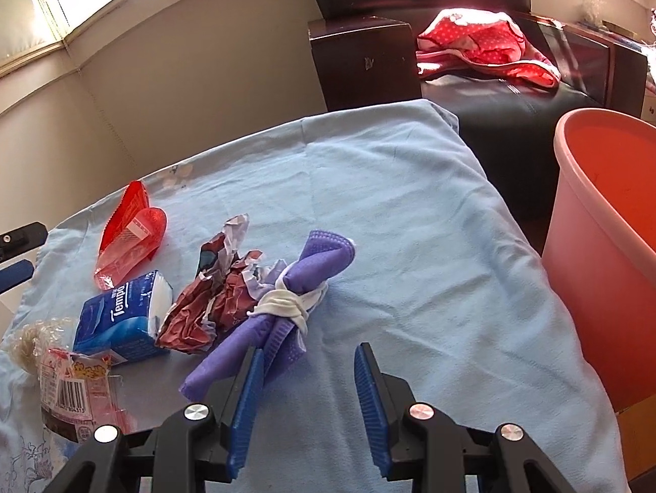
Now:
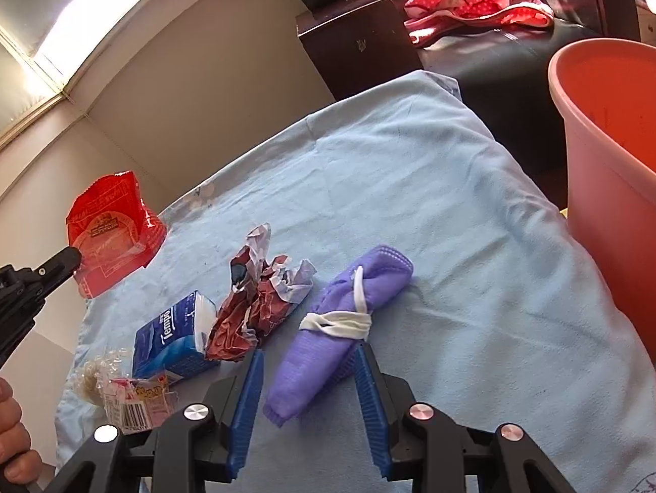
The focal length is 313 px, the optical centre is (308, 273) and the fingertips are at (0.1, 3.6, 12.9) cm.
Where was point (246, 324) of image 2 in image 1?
[207, 316]
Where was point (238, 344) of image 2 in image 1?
[195, 336]
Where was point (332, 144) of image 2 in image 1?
[324, 150]
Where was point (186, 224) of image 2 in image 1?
[155, 201]
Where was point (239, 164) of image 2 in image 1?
[223, 151]
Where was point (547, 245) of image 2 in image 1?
[530, 290]
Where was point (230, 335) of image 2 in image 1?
[188, 324]
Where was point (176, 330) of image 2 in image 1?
[128, 308]
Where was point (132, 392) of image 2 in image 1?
[71, 366]
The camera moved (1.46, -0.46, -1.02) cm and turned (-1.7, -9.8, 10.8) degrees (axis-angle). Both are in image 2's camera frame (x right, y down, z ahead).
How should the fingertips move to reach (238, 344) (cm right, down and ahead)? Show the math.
In image 1: (195, 336)
Lens distortion: too large to triangulate
Estimated depth ≈ 17.2 cm
Right of the camera ≈ -4.0 cm
Down from the camera ≈ 4.1 cm
Offset = (right, down, depth) - fingertips = (-4.0, 4.1, 17.2) - (0.1, 3.6, 12.9) = (-4.1, 0.5, 4.3) cm
Between the fingers? no
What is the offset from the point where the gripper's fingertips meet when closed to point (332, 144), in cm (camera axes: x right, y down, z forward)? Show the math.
In image 1: (324, 150)
Lens distortion: too large to triangulate
Estimated depth ≈ 26.9 cm
Right of the camera ≈ 2.3 cm
Down from the camera ≈ -11.8 cm
Offset = (right, down, depth) - fingertips = (2.3, -11.8, 26.9) - (0.1, 3.6, 12.9) = (2.2, -15.4, 14.0) cm
Between the fingers? no
